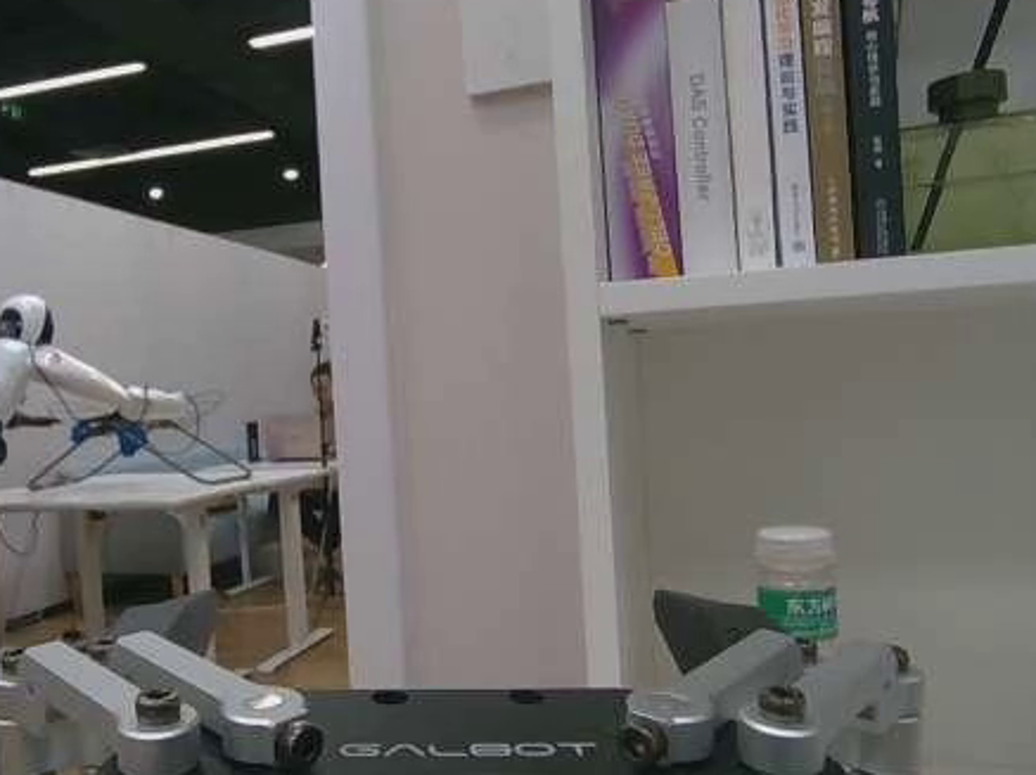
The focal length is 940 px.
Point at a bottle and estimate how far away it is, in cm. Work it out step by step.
Position in the image: (795, 593)
Endpoints: (757, 595), (835, 591)
Size in pixels = sqrt((835 - 757)^2 + (595 - 591)^2) = 78 px
Real size: about 4.0 cm
Distance = focal length * real size / size in pixels = 940 * 4.0 / 78 = 48.2 cm
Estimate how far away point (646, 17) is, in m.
0.551
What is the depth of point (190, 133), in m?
7.056
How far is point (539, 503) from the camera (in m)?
0.764
